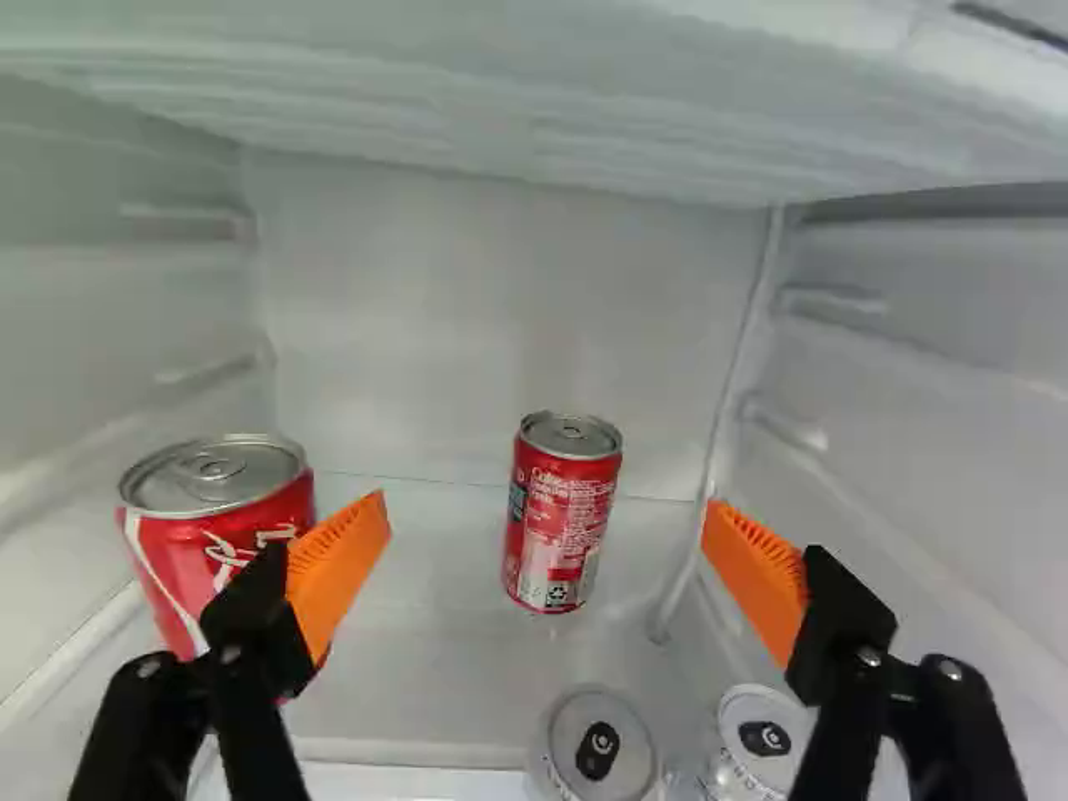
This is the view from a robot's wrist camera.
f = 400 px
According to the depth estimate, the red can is twenty centimetres from the camera.
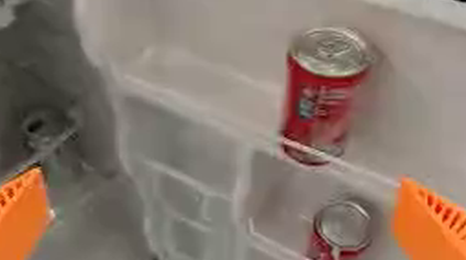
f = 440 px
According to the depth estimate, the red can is thirty centimetres from the camera.
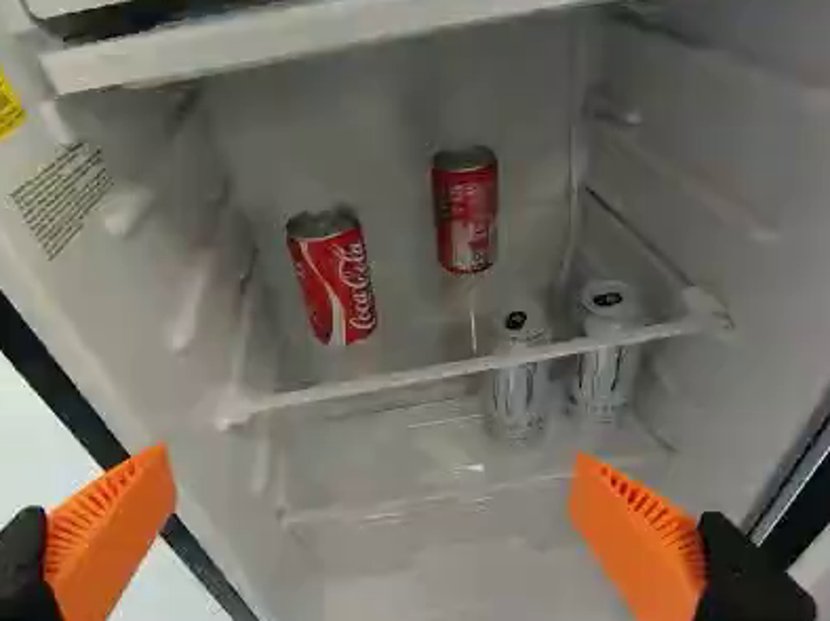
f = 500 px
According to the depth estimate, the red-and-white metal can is thirty-eight centimetres from the camera.
